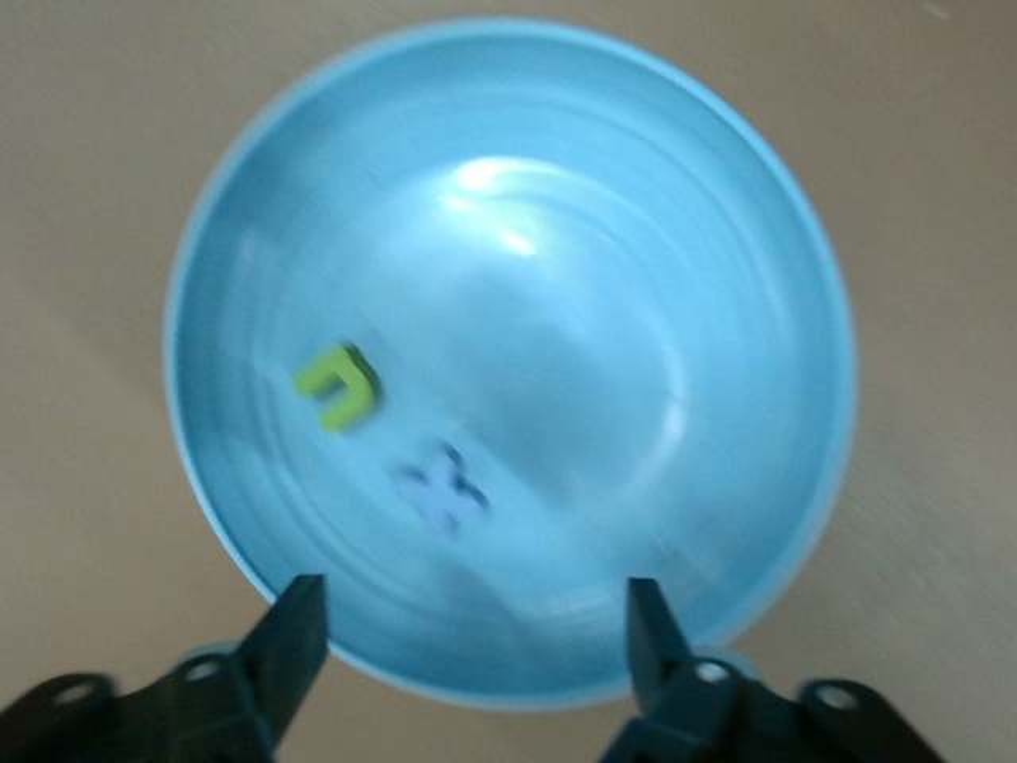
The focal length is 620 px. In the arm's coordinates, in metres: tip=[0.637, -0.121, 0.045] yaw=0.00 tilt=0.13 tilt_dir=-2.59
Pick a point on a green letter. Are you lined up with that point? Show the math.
Green letter: pixel (361, 388)
Spot straight below the gripper: (497, 554)
Error right in the image ≈ -0.042 m
Error up in the image ≈ 0.057 m
Image right, in the arm's axes = (cos(yaw), sin(yaw)) = (cos(0.00), sin(0.00)) = (1.000, 0.000)
Image up, in the arm's axes = (-sin(yaw), cos(yaw)) = (0.000, 1.000)
Move = error right × image right + error up × image up = -0.042 × (1.000, 0.000) + 0.057 × (0.000, 1.000) = (-0.042, 0.057) m
Goal = tip + move = (0.637, -0.121) + (-0.042, 0.057) = (0.595, -0.064) m
Length of the move = √((-0.042)² + 0.057²) = 0.071 m
Lined up (within 0.02 m)? 0.071 ≥ 0.02, so no
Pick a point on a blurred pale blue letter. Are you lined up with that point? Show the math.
Blurred pale blue letter: pixel (442, 488)
Spot straight below the gripper: (497, 554)
Error right in the image ≈ -0.017 m
Error up in the image ≈ 0.023 m
Image right, in the arm's axes = (cos(yaw), sin(yaw)) = (cos(0.00), sin(0.00)) = (1.000, 0.000)
Image up, in the arm's axes = (-sin(yaw), cos(yaw)) = (0.000, 1.000)
Move = error right × image right + error up × image up = -0.017 × (1.000, 0.000) + 0.023 × (0.000, 1.000) = (-0.017, 0.023) m
Goal = tip + move = (0.637, -0.121) + (-0.017, 0.023) = (0.620, -0.098) m
Length of the move = √((-0.017)² + 0.023²) = 0.029 m
Lined up (within 0.02 m)? 0.029 ≥ 0.02, so no
